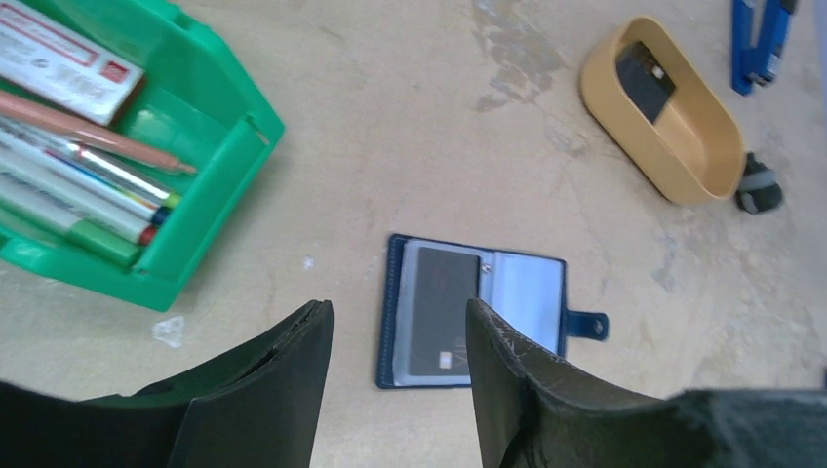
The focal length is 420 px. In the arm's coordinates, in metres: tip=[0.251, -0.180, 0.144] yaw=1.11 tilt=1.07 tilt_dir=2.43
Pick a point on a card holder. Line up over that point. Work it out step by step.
Card holder: at (443, 273)
Going straight down, the gripper lands at: (321, 312)
Error right in the image ≈ 0.080 m
Error up in the image ≈ 0.027 m
Image right, in the arm's axes = (cos(yaw), sin(yaw)) = (cos(1.11), sin(1.11)) = (0.445, 0.896)
Image up, in the arm's axes = (-sin(yaw), cos(yaw)) = (-0.896, 0.445)
Move = error right × image right + error up × image up = 0.080 × (0.445, 0.896) + 0.027 × (-0.896, 0.445) = (0.011, 0.084) m
Goal = tip + move = (0.251, -0.180) + (0.011, 0.084) = (0.262, -0.096) m
Length of the move = √(0.011² + 0.084²) = 0.085 m
Lined up already (within 0.02 m)? 0.085 ≥ 0.02, so no
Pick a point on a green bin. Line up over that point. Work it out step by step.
Green bin: at (199, 112)
Going straight down, the gripper lands at: (321, 312)
Error right in the image ≈ -0.080 m
Error up in the image ≈ 0.117 m
Image right, in the arm's axes = (cos(yaw), sin(yaw)) = (cos(1.11), sin(1.11)) = (0.445, 0.896)
Image up, in the arm's axes = (-sin(yaw), cos(yaw)) = (-0.896, 0.445)
Move = error right × image right + error up × image up = -0.080 × (0.445, 0.896) + 0.117 × (-0.896, 0.445) = (-0.140, -0.020) m
Goal = tip + move = (0.251, -0.180) + (-0.140, -0.020) = (0.111, -0.200) m
Length of the move = √((-0.140)² + (-0.020)²) = 0.141 m
Lined up already (within 0.02 m)? 0.141 ≥ 0.02, so no
